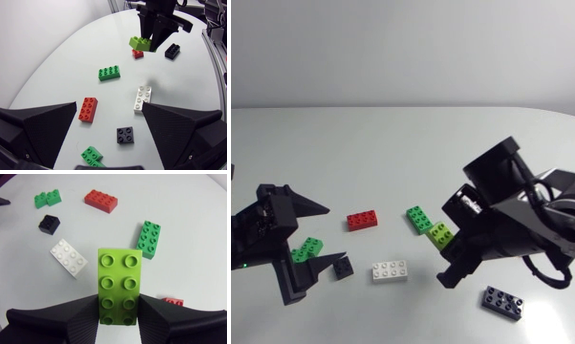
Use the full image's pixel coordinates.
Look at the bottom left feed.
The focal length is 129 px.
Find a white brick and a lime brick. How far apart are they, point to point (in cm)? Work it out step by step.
White brick: at (70, 257), depth ≈ 18.7 cm
Lime brick: at (120, 283), depth ≈ 9.7 cm
Offset across the image ≈ 7.9 cm
Depth offset = 18.7 − 9.7 = 9.0 cm
Straight-line distance = √(offset across the image² + depth offset²) = √(7.9² + 9.0²) = 12.0 cm
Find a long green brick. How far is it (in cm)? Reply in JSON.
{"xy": [149, 239], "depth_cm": 20.7}
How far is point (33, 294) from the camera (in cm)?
18.0
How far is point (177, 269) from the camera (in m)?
0.214
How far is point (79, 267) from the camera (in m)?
0.183
